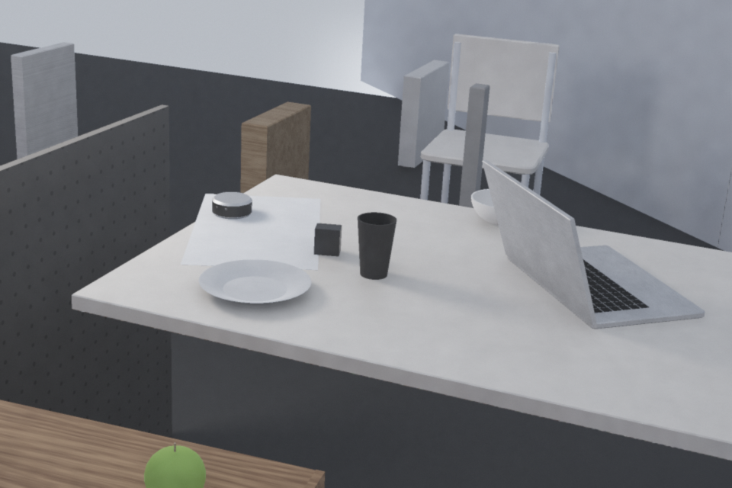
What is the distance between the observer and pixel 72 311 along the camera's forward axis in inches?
95.39

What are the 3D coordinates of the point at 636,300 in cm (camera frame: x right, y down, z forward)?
(48.8, 10.3, 195.7)

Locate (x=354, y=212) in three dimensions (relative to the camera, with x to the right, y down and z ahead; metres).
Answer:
(-0.024, -0.069, 2.369)

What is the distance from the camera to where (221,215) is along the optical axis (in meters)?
2.28

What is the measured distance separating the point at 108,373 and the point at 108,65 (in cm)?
515.5

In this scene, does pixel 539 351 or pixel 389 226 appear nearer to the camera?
pixel 539 351

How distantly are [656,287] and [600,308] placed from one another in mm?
171

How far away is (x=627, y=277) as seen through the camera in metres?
2.06

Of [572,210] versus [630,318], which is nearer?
[630,318]

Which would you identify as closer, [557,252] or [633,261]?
[557,252]

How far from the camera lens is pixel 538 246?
6.415ft

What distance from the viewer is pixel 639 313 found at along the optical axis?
1.91 meters

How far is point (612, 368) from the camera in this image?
172.5cm

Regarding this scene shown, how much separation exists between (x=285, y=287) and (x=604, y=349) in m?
0.57

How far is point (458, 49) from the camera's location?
4321 millimetres

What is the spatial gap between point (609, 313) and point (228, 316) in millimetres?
664

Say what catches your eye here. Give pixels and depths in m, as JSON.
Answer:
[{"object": "laptop", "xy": [561, 264], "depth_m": 1.882}, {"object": "cup", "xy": [375, 243], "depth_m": 1.982}]

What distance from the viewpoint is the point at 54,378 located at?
240.2 centimetres
